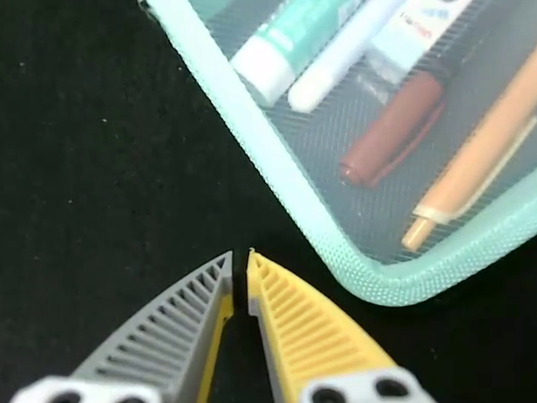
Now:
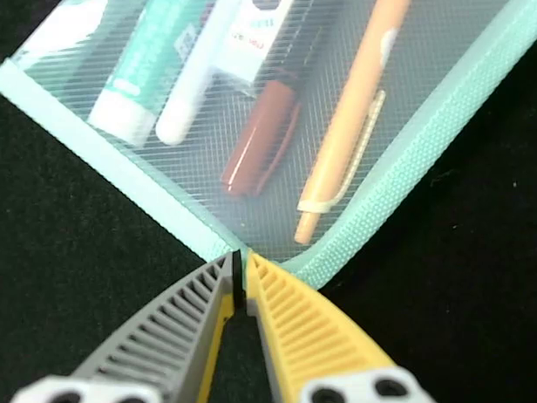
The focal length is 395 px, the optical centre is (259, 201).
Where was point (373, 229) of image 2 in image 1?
[495, 258]
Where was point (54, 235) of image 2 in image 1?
[158, 173]
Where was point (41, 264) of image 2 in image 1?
[138, 199]
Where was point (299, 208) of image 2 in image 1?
[415, 211]
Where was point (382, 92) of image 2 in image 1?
[535, 116]
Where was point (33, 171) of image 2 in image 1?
[151, 103]
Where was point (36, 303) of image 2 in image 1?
[123, 235]
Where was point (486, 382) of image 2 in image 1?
out of view
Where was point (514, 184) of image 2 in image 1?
out of view
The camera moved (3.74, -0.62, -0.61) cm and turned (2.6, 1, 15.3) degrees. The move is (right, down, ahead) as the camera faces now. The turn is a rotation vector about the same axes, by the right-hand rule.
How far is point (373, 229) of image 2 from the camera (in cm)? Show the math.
In image 1: (495, 258)
Lens distortion: small
Without the rotation = (495, 258) rotated by (-2.6, -1, -15.3) degrees = (496, 212)
Disparity in x = 496 - 373 = 123 px
Pixels from centre = 496 - 259 = 237 px
Depth = (focal length × move right - pixels from centre × move ahead) / disparity = (395 × 3.74 - 237 × (-0.61)) / 123 = (1477.3 - (-144.57)) / 123 = 1621.87 / 123 = 13.2 cm
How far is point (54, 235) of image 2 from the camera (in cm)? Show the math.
In image 1: (158, 173)
Lens distortion: small
Without the rotation = (158, 173) rotated by (-2.6, -1, -15.3) degrees = (149, 219)
Disparity in x = 149 - 54 = 95 px
Pixels from centre = 149 - 259 = -110 px
Depth = (focal length × move right - pixels from centre × move ahead) / disparity = (395 × 3.74 - (-110) × (-0.61)) / 95 = (1477.3 - 67.1) / 95 = 1410.2 / 95 = 14.8 cm
